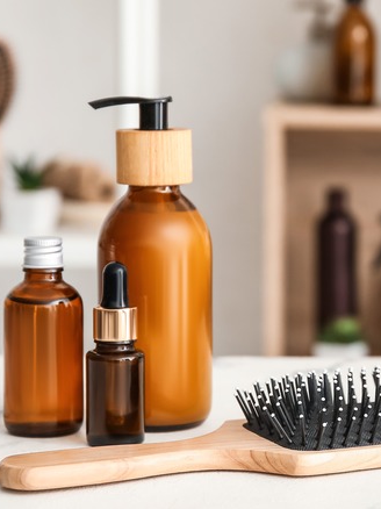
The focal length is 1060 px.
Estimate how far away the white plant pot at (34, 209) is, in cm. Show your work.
Edges: (0, 211), (60, 211)
Real span ≈ 10.6 cm
Span in pixels = 60 - 0 = 60 px
Distance from the camera = focal length * real span / span in pixels = 1060 * 10.6 / 60 = 187.3 cm
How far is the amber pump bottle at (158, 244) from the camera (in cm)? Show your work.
Edges: (146, 97), (163, 430)
Real span ≈ 23.6 cm
Span in pixels = sqrt((163 - 146)^2 + (430 - 97)^2) = 333 px
Distance from the camera = focal length * real span / span in pixels = 1060 * 23.6 / 333 = 75.1 cm
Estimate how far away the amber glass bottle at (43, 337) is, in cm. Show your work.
Edges: (43, 236), (42, 437)
Real span ≈ 14.0 cm
Span in pixels = sqrt((43 - 42)^2 + (437 - 236)^2) = 201 px
Distance from the camera = focal length * real span / span in pixels = 1060 * 14.0 / 201 = 73.8 cm
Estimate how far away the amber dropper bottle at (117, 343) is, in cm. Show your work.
Edges: (114, 262), (113, 444)
Real span ≈ 12.1 cm
Span in pixels = sqrt((114 - 113)^2 + (444 - 262)^2) = 182 px
Distance from the camera = focal length * real span / span in pixels = 1060 * 12.1 / 182 = 70.5 cm
